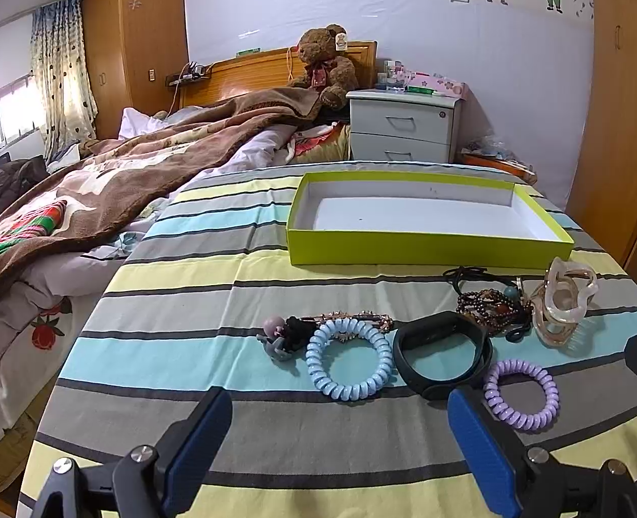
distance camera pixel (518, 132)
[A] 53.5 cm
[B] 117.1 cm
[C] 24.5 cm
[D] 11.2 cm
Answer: [B] 117.1 cm
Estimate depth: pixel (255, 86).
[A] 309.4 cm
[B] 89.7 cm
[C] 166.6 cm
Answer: [C] 166.6 cm
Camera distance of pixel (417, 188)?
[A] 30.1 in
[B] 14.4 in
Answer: [B] 14.4 in
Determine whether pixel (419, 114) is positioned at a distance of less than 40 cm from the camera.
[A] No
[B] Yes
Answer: [A] No
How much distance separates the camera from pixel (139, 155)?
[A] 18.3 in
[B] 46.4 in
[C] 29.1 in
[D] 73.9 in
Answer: [B] 46.4 in
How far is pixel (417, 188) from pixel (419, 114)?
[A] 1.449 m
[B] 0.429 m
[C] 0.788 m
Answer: [C] 0.788 m
